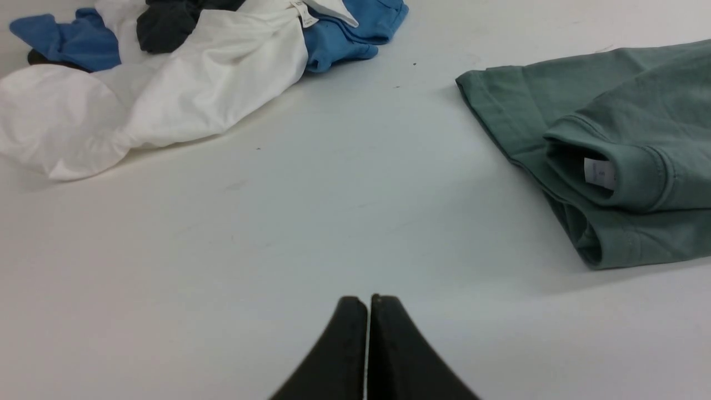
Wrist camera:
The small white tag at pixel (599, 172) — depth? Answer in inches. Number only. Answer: 11
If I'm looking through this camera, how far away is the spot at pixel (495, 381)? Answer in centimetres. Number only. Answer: 23
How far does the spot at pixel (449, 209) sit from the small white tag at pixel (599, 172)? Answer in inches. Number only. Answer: 4
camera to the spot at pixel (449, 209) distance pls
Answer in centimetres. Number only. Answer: 32
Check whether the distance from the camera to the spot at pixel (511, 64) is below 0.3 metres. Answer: no
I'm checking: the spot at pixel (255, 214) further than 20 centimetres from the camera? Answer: yes
